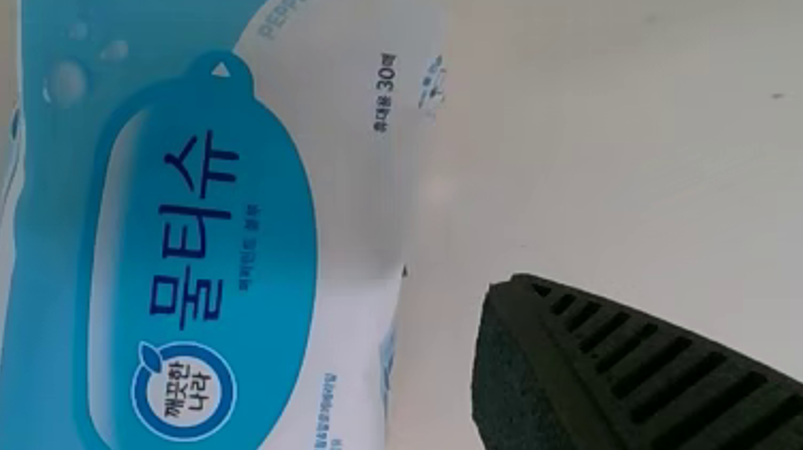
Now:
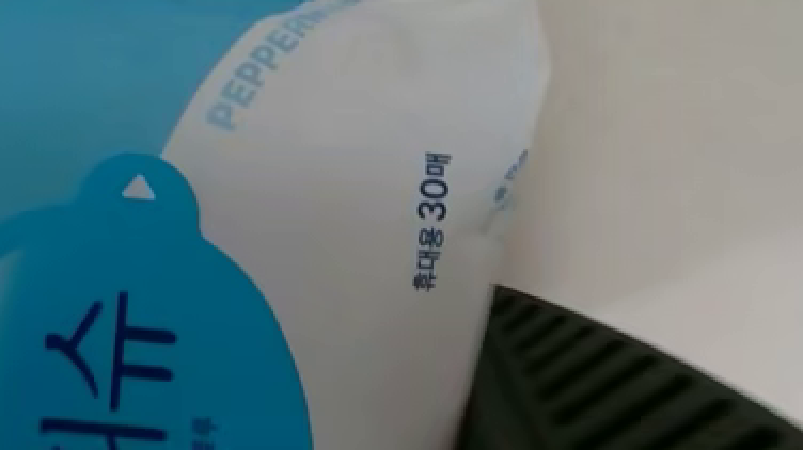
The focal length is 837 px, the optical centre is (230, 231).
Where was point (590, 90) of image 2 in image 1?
[469, 38]
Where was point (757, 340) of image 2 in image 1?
[597, 201]
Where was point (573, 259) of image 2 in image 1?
[468, 151]
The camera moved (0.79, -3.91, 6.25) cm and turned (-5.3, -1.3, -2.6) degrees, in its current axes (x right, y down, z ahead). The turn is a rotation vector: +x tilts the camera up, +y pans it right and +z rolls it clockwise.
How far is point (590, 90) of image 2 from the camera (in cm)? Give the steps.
Same point in image 1: (469, 38)
Lens distortion: small
With the camera's turn undone = (469, 38) rotated by (5.3, 1.3, 2.6) degrees = (507, -35)
Parallax in y = -35 - 90 = -125 px
Pixels from centre = -35 - 231 = -266 px
Depth = (focal length · move down - pixels from centre · move ahead) / parallax = (837 · (-3.91) - (-266) · 6.25) / (-125) = (-3272.67 - (-1662.5)) / (-125) = -1610.17 / (-125) = 12.9 cm
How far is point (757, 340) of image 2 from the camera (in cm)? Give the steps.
Same point in image 1: (597, 201)
Lens distortion: small
With the camera's turn undone = (597, 201) rotated by (5.3, 1.3, 2.6) degrees = (625, 140)
Parallax in y = 140 - 340 = -200 px
Pixels from centre = 140 - 231 = -91 px
Depth = (focal length · move down - pixels from centre · move ahead) / parallax = (837 · (-3.91) - (-91) · 6.25) / (-200) = (-3272.67 - (-568.75)) / (-200) = -2703.92 / (-200) = 13.5 cm
